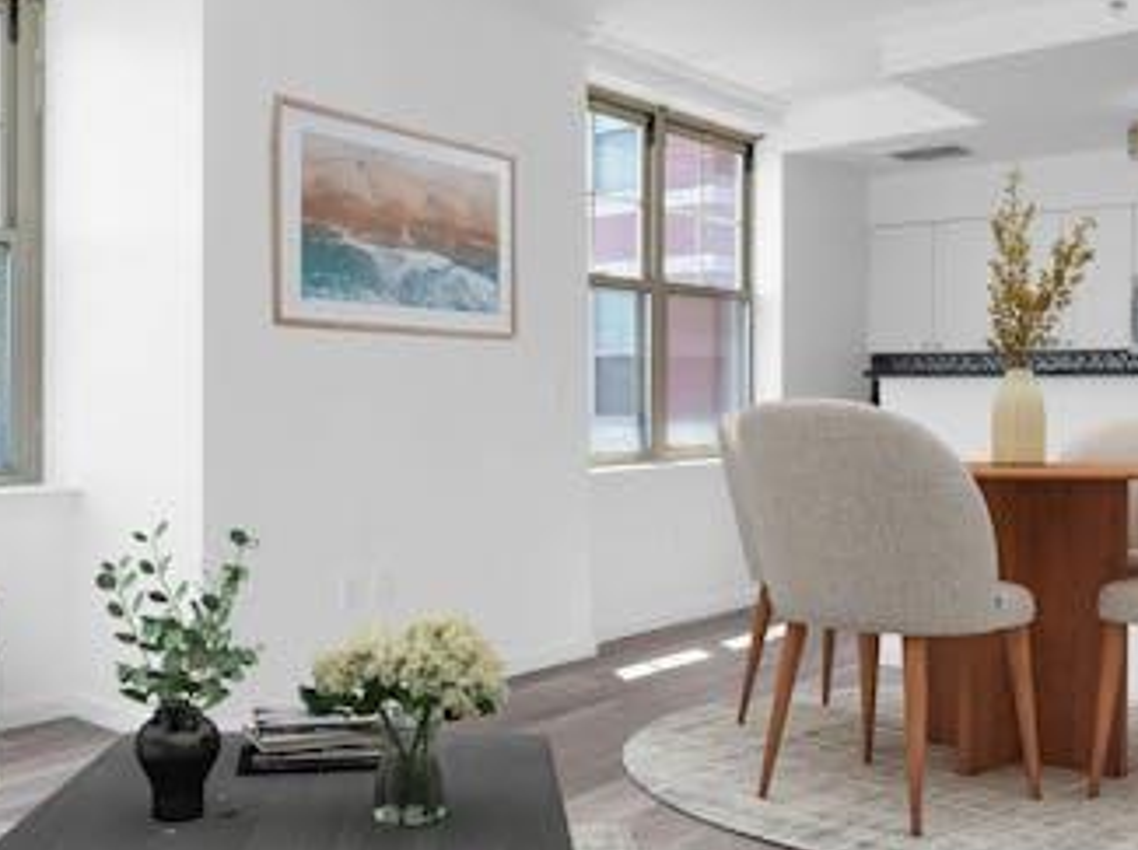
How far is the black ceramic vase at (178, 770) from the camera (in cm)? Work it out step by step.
Edges: (178, 704), (178, 823)
Actual span ≈ 18.1 cm
Span in the image = 823 − 704 = 119 px
Focal length ≈ 1320 px
Distance = focal length × actual span / span in the image = 1320 × 18.1 / 119 = 200.8 cm
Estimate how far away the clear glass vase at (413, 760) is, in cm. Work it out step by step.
Edges: (409, 710), (409, 826)
Actual span ≈ 17.7 cm
Span in the image = 826 − 710 = 116 px
Distance = focal length × actual span / span in the image = 1320 × 17.7 / 116 = 201.4 cm
